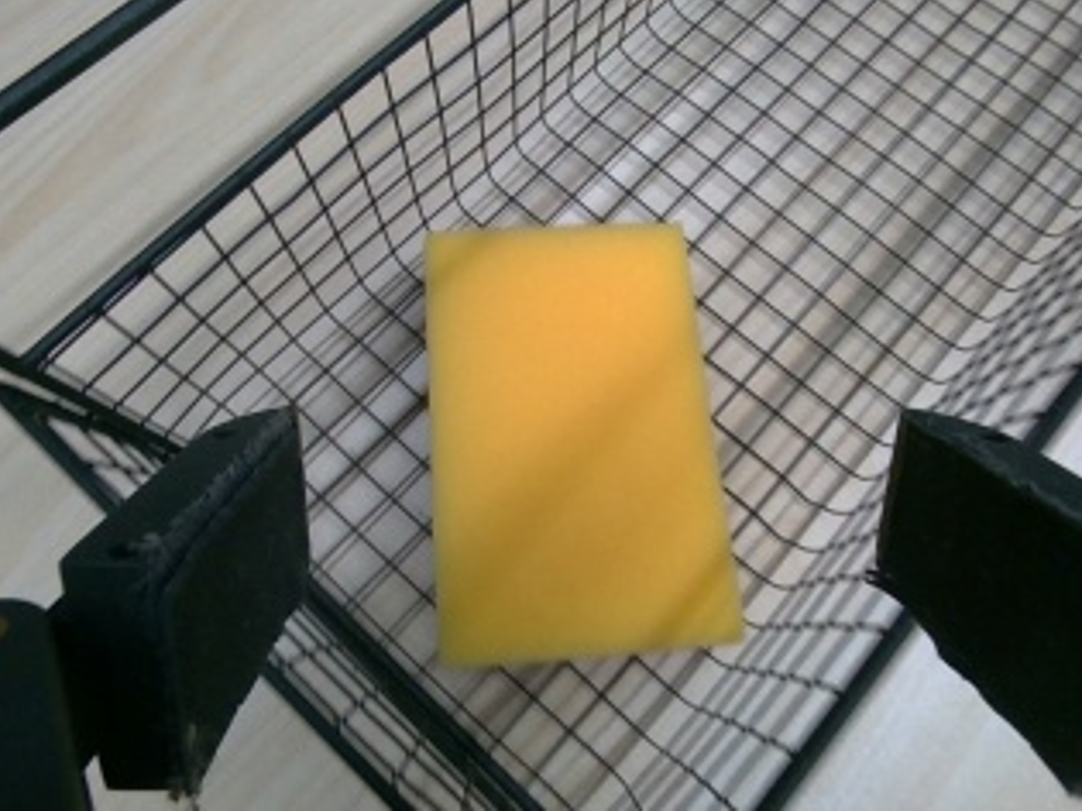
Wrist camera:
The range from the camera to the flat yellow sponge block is 0.171 meters.
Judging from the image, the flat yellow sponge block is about 0.102 meters long.
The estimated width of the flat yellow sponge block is 0.065 meters.
